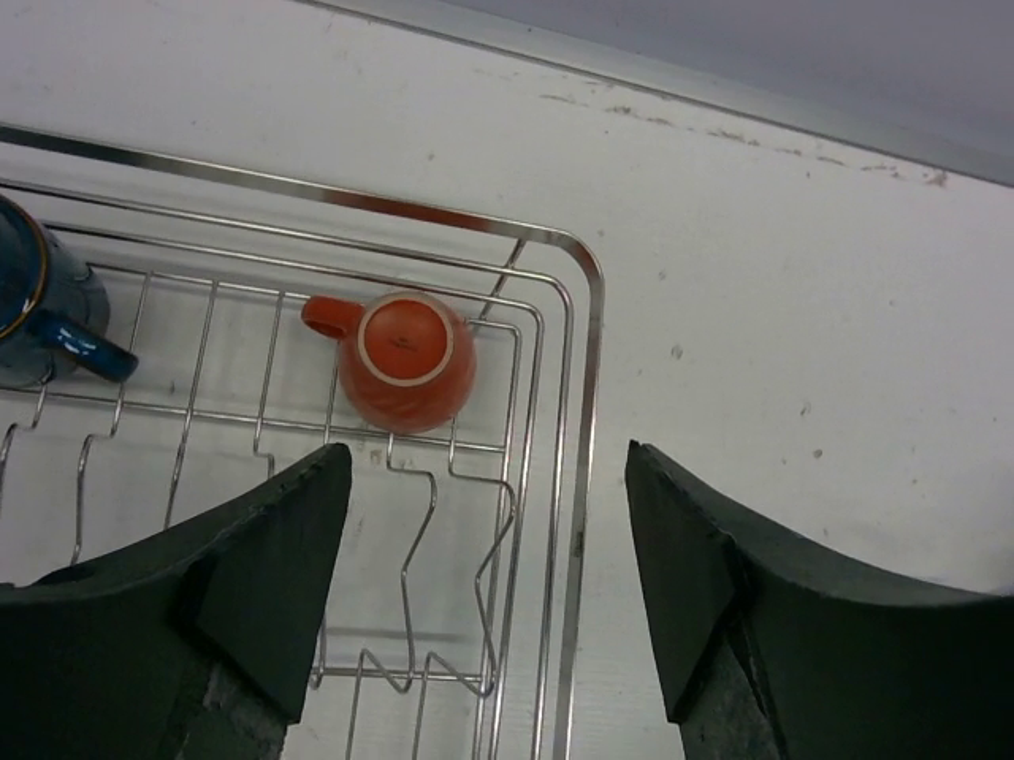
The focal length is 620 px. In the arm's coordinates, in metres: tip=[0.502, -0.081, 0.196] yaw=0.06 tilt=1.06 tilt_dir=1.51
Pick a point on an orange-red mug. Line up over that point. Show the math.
Orange-red mug: pixel (406, 363)
Spot straight below the gripper: (423, 500)
Offset right in the image ≈ -0.015 m
Offset up in the image ≈ 0.052 m
Image right, in the arm's axes = (cos(yaw), sin(yaw)) = (cos(0.06), sin(0.06)) = (0.998, 0.060)
Image up, in the arm's axes = (-sin(yaw), cos(yaw)) = (-0.060, 0.998)
Move = offset right × image right + offset up × image up = -0.015 × (0.998, 0.060) + 0.052 × (-0.060, 0.998) = (-0.018, 0.051) m
Target = tip + move = (0.502, -0.081) + (-0.018, 0.051) = (0.484, -0.030) m
Distance to move = √((-0.018)² + 0.051²) = 0.054 m
Lined up before the move (within 0.02 m)? 0.054 ≥ 0.02, so no
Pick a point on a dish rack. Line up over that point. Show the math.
Dish rack: pixel (449, 645)
Spot straight below the gripper: (423, 500)
Offset right in the image ≈ 0.016 m
Offset up in the image ≈ -0.073 m
Image right, in the arm's axes = (cos(yaw), sin(yaw)) = (cos(0.06), sin(0.06)) = (0.998, 0.060)
Image up, in the arm's axes = (-sin(yaw), cos(yaw)) = (-0.060, 0.998)
Move = offset right × image right + offset up × image up = 0.016 × (0.998, 0.060) + (-0.073) × (-0.060, 0.998) = (0.020, -0.072) m
Target = tip + move = (0.502, -0.081) + (0.020, -0.072) = (0.522, -0.153) m
Distance to move = √(0.020² + (-0.072)²) = 0.075 m
Lined up before the move (within 0.02 m)? 0.075 ≥ 0.02, so no
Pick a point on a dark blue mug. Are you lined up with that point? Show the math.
Dark blue mug: pixel (54, 301)
Spot straight below the gripper: (423, 500)
Offset right in the image ≈ -0.144 m
Offset up in the image ≈ 0.069 m
Image right, in the arm's axes = (cos(yaw), sin(yaw)) = (cos(0.06), sin(0.06)) = (0.998, 0.060)
Image up, in the arm's axes = (-sin(yaw), cos(yaw)) = (-0.060, 0.998)
Move = offset right × image right + offset up × image up = -0.144 × (0.998, 0.060) + 0.069 × (-0.060, 0.998) = (-0.148, 0.060) m
Target = tip + move = (0.502, -0.081) + (-0.148, 0.060) = (0.354, -0.021) m
Distance to move = √((-0.148)² + 0.060²) = 0.160 m
Lined up (within 0.02 m)? 0.160 ≥ 0.02, so no
